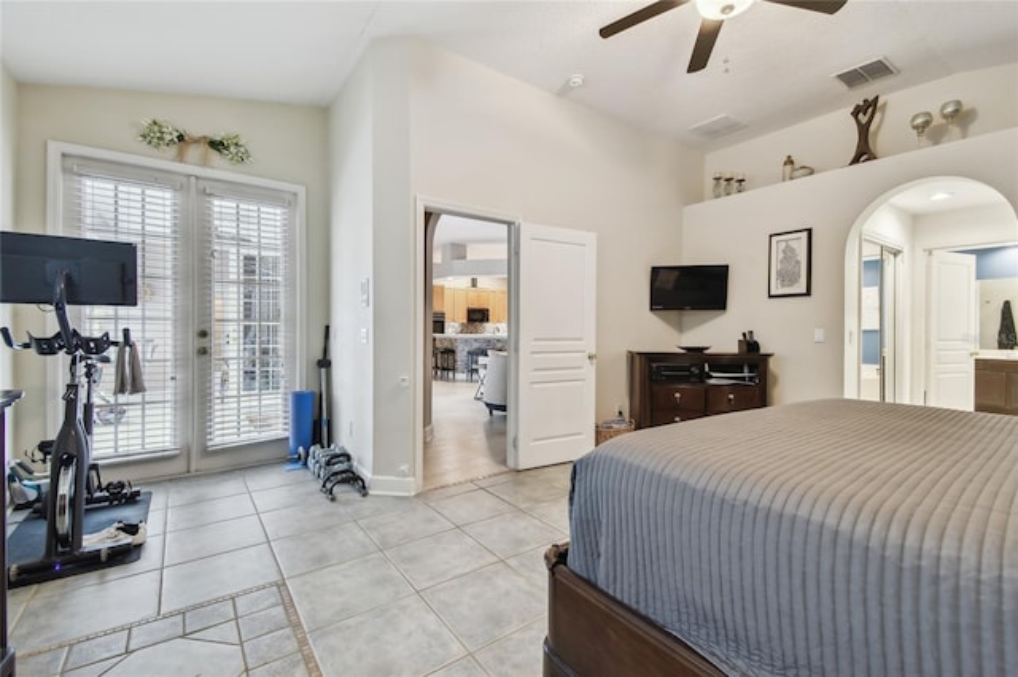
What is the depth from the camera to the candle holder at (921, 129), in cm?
370.7
